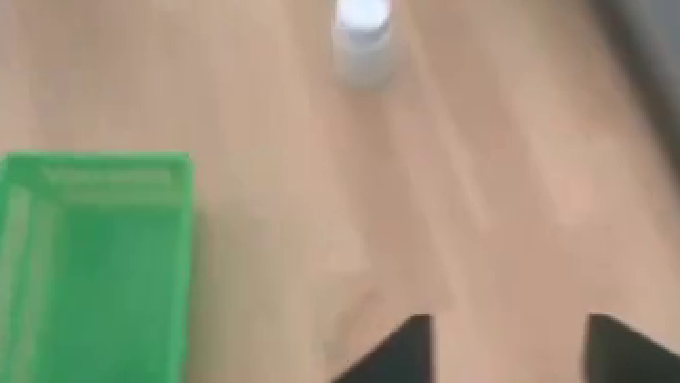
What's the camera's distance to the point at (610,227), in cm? 42.9
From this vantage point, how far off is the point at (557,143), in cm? 45.5
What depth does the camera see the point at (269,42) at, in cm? 49.5
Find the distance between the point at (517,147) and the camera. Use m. 0.455
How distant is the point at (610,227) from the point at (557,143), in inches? 3.0
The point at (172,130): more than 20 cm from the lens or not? yes
